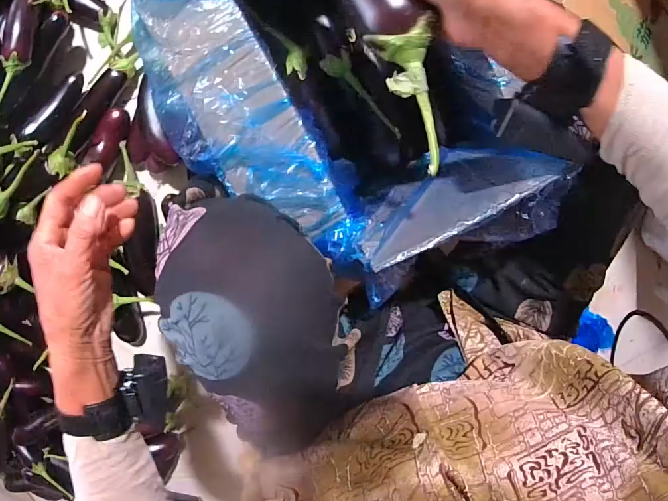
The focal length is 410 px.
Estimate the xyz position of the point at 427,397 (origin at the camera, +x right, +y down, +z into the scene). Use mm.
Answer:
(80, 120, 317)

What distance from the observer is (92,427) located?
0.855ft

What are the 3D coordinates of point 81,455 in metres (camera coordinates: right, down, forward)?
(-0.202, 0.176, 0.259)

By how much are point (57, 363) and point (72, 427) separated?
5.8cm

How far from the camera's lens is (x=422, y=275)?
0.461 meters

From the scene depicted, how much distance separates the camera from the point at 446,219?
279 mm

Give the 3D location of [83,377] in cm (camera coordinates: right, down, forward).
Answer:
(-18.8, 10.0, 25.9)

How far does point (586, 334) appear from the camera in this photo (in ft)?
2.290

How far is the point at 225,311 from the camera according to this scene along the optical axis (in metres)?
0.199

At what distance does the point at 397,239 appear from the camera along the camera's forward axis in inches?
11.46

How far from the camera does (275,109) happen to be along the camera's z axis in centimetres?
31.5

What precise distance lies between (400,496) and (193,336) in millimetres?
168

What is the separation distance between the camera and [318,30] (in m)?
0.393

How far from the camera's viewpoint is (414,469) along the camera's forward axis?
230 millimetres

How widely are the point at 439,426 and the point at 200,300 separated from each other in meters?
0.203
